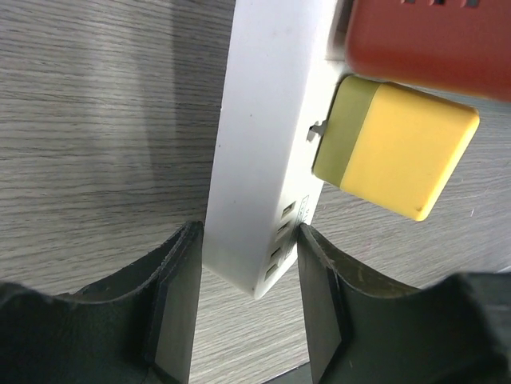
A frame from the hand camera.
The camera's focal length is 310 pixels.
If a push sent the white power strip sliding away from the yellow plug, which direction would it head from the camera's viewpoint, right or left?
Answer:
Left.
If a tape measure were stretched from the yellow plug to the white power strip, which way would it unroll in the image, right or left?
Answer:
Left.
